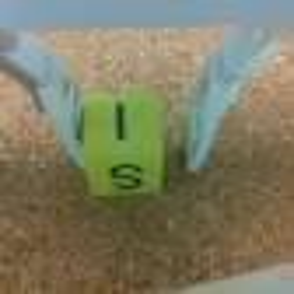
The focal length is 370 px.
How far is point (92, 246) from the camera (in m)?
0.16
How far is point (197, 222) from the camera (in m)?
0.17
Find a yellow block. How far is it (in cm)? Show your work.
Pixel: (124, 138)
Endpoints: (86, 146), (163, 141)
Size in the image = sqrt((163 - 86)^2 + (146 - 141)^2) = 77 px
Physical size ≈ 3.0 cm
Depth = focal length * physical size / size in the image = 370 * 3.0 / 77 = 14.4 cm
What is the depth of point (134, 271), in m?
0.16
